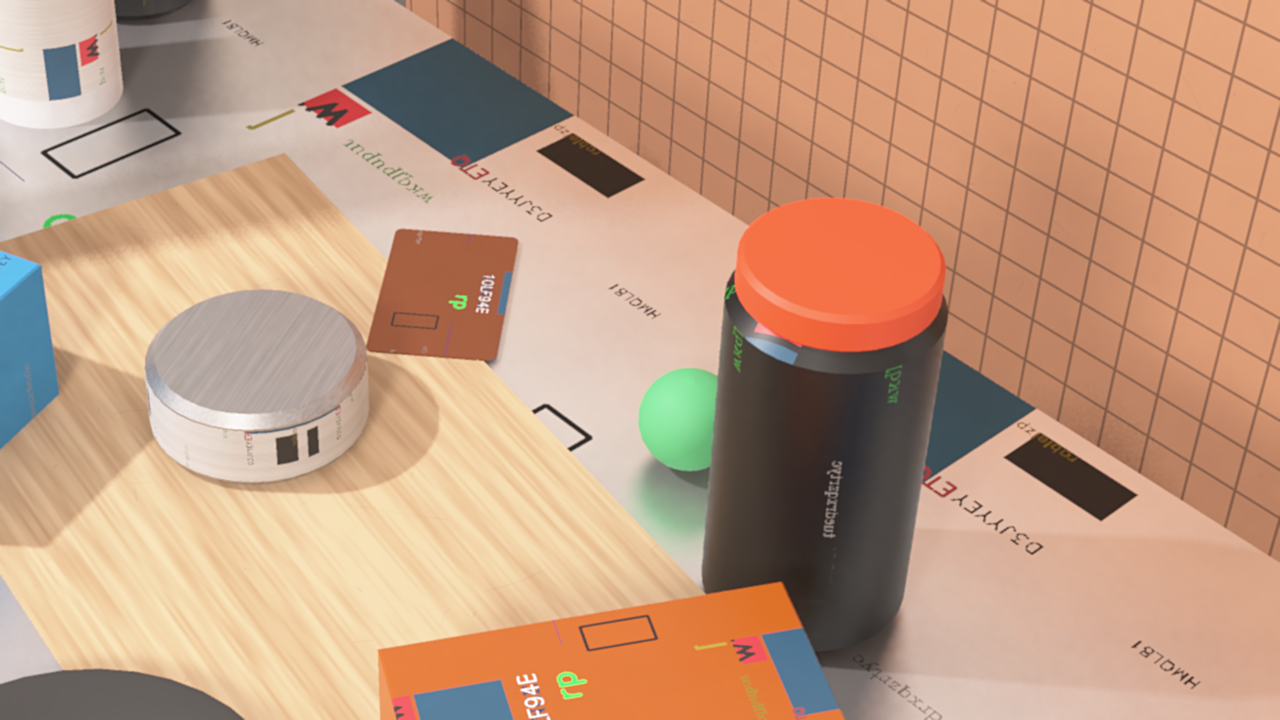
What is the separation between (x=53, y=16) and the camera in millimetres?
1063

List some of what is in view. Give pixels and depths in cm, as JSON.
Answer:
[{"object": "can", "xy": [257, 386], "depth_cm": 90.6}, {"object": "jar", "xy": [825, 412], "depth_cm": 78.2}]

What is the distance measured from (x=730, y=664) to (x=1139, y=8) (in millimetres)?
537

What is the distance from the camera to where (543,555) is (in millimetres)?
892

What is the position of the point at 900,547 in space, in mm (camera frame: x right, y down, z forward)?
(91, 66, 840)

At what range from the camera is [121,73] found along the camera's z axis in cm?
113.7

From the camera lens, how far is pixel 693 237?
105.5 centimetres

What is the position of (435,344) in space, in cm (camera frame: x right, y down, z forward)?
(-8.4, -0.6, 98.5)

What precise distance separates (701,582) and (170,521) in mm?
200

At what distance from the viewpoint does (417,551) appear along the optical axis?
0.891 meters

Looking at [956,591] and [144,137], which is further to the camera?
[144,137]

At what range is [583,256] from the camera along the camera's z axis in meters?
1.040

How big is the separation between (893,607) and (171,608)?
25.9 centimetres

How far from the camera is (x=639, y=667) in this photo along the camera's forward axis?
2.473ft

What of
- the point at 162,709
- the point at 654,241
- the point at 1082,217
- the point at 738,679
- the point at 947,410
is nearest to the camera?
the point at 738,679

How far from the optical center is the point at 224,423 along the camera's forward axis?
0.893m

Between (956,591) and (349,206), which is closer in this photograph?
(956,591)

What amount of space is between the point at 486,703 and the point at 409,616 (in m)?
0.131
